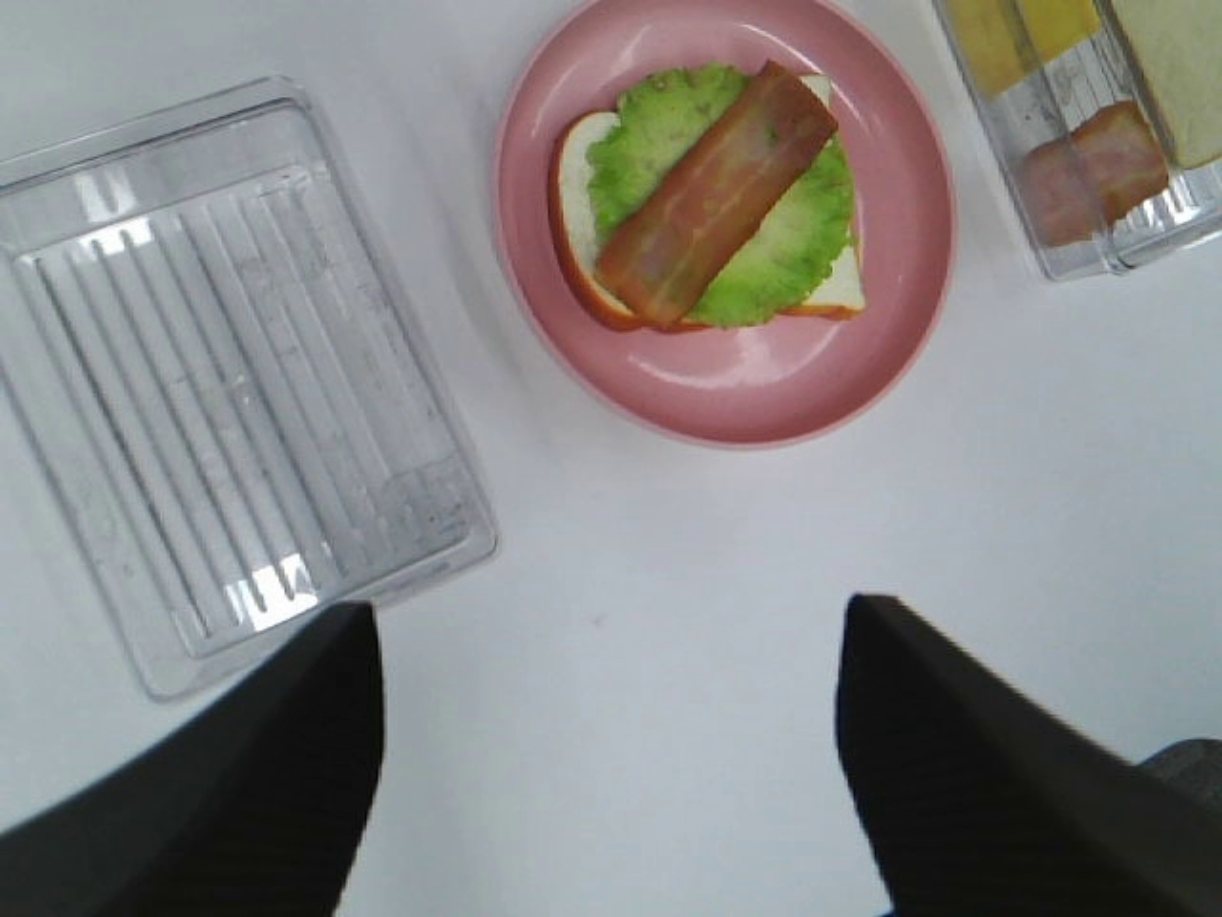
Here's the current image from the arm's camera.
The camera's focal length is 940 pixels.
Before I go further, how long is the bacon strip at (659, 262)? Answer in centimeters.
12 cm
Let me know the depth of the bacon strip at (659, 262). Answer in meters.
0.39 m
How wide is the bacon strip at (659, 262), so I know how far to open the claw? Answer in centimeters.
4 cm
